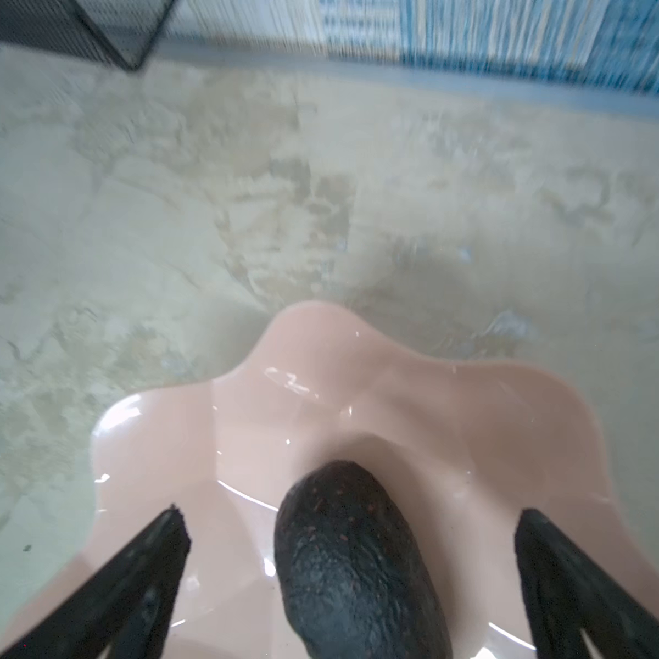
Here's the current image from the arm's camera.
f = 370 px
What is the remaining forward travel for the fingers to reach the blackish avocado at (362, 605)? The blackish avocado at (362, 605) is 13 millimeters ahead.
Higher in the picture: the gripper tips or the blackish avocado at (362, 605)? The gripper tips are higher in the picture.
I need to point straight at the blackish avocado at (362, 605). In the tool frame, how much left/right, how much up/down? Go 5 millimeters right and 54 millimeters down.
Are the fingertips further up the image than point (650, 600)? Yes.
